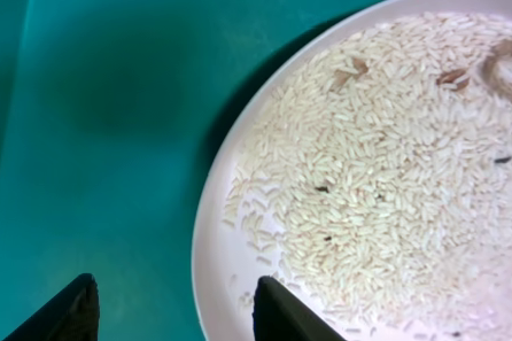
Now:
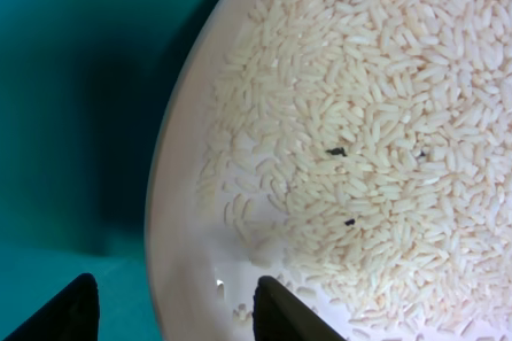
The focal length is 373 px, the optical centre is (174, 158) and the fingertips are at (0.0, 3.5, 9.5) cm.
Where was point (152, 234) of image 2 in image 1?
[195, 232]
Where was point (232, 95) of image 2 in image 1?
[255, 145]
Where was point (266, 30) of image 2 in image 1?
[282, 105]
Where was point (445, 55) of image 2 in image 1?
[398, 132]
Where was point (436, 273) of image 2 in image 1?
[386, 281]
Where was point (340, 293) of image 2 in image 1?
[318, 289]
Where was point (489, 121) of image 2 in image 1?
[424, 178]
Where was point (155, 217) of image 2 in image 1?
[196, 221]
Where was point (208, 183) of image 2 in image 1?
[233, 201]
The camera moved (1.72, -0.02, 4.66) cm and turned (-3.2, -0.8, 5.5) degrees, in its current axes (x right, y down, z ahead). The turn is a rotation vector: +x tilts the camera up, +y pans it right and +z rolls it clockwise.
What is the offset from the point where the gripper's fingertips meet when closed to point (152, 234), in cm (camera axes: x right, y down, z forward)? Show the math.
Match in image 1: (195, 232)
Lens distortion: small
Without the rotation = (195, 232) rotated by (3.2, 0.8, -5.5) degrees = (206, 208)
Parallax in x = 206 − 152 = 54 px
Pixels from centre = 206 − 174 = 32 px
Depth = (focal length × move right − pixels from centre × move ahead) / parallax = (373 × 1.72 − 32 × 4.66) / 54 = (641.56 − 149.12) / 54 = 492.44 / 54 = 9.1 cm
Right of the camera = (x − centre x) × depth / focal length = (152 − 174) × 9.1 / 373 = -0.5 cm
Down from the camera = (y − centre y) × depth / focal length = (234 − 158) × 9.1 / 373 = 1.9 cm
From the fingertips = (right, down, depth) − fingertips = (-0.5, 1.9, 9.1) − (0.0, 3.5, 9.5) = (-0.5, -1.6, -0.4) cm
If I closed now, would that point be between the fingertips? maybe
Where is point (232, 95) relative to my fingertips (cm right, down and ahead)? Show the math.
Match in image 1: (255, 145)
Lens distortion: small
Without the rotation = (255, 145) rotated by (3.2, 0.8, -5.5) degrees = (258, 116)
Parallax in x = 258 − 232 = 26 px
Pixels from centre = 258 − 174 = 84 px
Depth = (focal length × move right − pixels from centre × move ahead) / parallax = (373 × 1.72 − 84 × 4.66) / 26 = (641.56 − 391.44) / 26 = 250.12 / 26 = 9.6 cm
Right of the camera = (x − centre x) × depth / focal length = (232 − 174) × 9.6 / 373 = 1.5 cm
Down from the camera = (y − centre y) × depth / focal length = (95 − 158) × 9.6 / 373 = -1.6 cm
From the fingertips = (right, down, depth) − fingertips = (1.5, -1.6, 9.6) − (0.0, 3.5, 9.5) = (1.5, -5.1, 0.1) cm
If I closed now, would that point be between the fingertips? no
